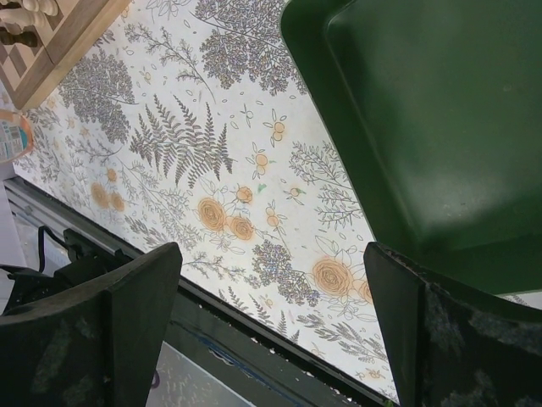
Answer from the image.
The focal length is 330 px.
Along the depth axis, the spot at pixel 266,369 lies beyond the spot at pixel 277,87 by 14 cm.
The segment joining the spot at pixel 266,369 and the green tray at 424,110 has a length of 35 cm.
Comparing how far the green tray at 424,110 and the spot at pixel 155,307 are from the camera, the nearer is the spot at pixel 155,307.
